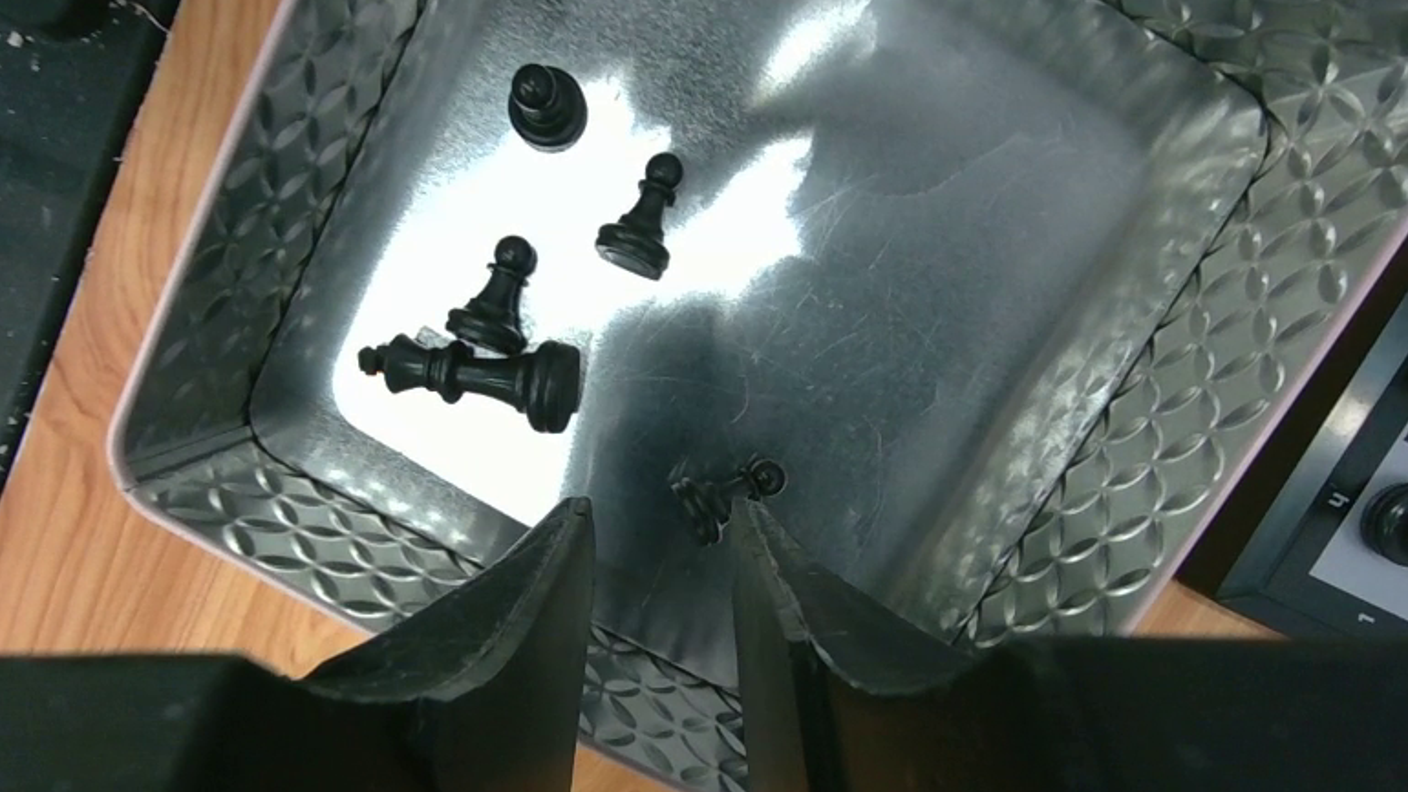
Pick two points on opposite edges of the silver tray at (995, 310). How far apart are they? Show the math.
True span ≈ 19.3 cm
Opposite edges: (127, 397), (1290, 397)
Span in pixels = 1290 - 127 = 1163 px
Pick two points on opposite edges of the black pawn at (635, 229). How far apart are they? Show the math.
True span ≈ 2.1 cm
Opposite edges: (629, 271), (646, 168)
Span in pixels = √((646 - 629)² + (271 - 168)²) = 104 px
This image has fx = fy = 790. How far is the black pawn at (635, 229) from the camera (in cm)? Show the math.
Depth = focal length · true span / span in pixels = 790 · 2.1 / 104 = 16.0 cm
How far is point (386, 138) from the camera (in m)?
0.165
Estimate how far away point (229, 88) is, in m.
0.170
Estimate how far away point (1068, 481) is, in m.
0.175
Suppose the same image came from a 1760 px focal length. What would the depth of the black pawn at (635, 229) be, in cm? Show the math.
Depth = focal length · true span / span in pixels = 1760 · 2.1 / 104 = 35.5 cm
